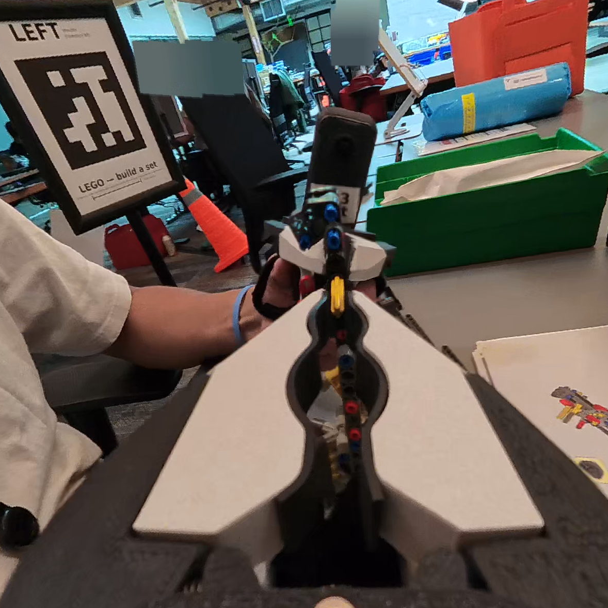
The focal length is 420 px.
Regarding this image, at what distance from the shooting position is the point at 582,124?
0.955 metres

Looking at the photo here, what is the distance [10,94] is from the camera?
2.179 feet

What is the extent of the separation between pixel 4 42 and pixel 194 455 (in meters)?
0.802

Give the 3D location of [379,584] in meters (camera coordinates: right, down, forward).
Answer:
(0.045, 0.165, 0.228)

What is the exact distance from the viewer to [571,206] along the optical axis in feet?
1.534

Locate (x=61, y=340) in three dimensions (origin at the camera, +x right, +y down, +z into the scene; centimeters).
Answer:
(-24.6, 4.1, 45.3)

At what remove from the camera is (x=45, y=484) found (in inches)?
14.65

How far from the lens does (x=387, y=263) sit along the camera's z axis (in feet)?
0.871

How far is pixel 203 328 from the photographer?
459 mm

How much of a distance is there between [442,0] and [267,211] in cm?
312.2

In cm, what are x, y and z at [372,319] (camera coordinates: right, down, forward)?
(2.0, 0.5, 11.4)

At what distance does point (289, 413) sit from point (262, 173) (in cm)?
155.1

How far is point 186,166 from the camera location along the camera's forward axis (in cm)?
368.8

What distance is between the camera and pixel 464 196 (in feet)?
1.581

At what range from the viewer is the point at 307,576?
0.242 metres
